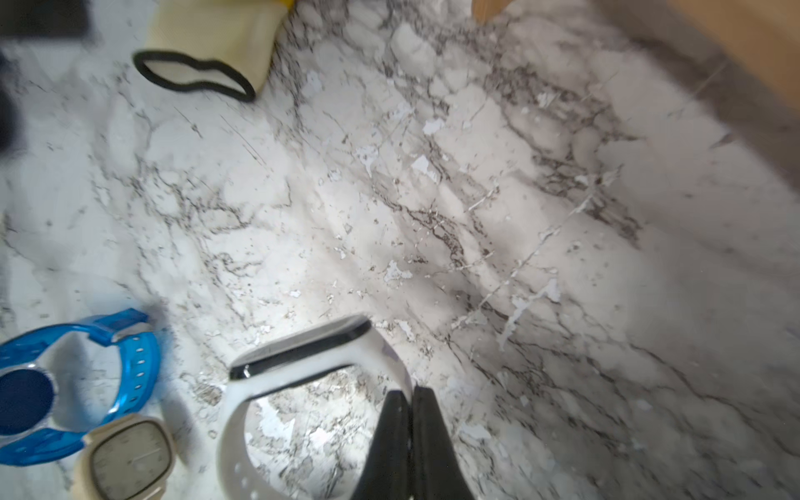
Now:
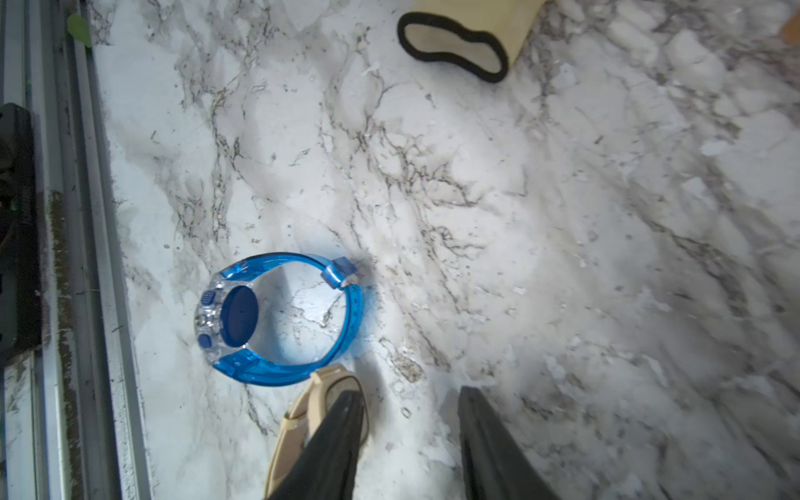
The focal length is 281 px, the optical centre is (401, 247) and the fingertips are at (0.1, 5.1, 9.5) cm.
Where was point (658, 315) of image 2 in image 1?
[403, 282]
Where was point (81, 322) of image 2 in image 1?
out of view
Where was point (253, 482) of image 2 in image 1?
out of view
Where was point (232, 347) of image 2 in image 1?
[12, 435]
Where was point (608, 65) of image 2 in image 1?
[347, 66]
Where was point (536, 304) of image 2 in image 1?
[310, 301]
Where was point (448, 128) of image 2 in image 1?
[216, 155]
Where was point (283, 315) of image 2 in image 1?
[85, 381]
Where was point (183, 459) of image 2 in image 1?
out of view
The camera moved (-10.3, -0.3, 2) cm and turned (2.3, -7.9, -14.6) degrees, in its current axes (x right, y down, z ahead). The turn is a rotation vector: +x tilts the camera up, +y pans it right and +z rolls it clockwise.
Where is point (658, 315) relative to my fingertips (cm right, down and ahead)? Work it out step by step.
Match in image 1: (403, 282)
Lens distortion: small
Corrected for the turn = (403, 282) rotated by (-2.3, 7.9, 14.6) degrees = (431, 298)
Disparity in x = 431 − 658 = -227 px
Pixels from centre = 431 − 401 = 30 px
Depth = (focal length × move right − pixels from centre × move ahead) ÷ disparity = (281 × (-10.3) − 30 × 2) ÷ (-227) = (-2894.3 − 60) ÷ (-227) = -2954.3 ÷ (-227) = 13.0 cm
Right of the camera ≈ 12.0 cm
Down from the camera ≈ 2.9 cm
Offset = (right, down, depth) − fingertips = (12.0, 2.9, 13.0) − (0.1, 5.1, 9.5) = (11.9, -2.2, 3.5) cm
Is that point where the fingertips would close? no
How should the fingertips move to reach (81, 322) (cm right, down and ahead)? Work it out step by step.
Match in image 1: out of view, so can't triangulate
Depth by eye ≈ 19.9 cm
Right of the camera ≈ -22.8 cm
Down from the camera ≈ 4.9 cm
Offset = (right, down, depth) − fingertips = (-22.8, 4.9, 19.9) − (0.1, 5.1, 9.5) = (-22.9, -0.2, 10.4) cm
Is that point where the fingertips would close? no
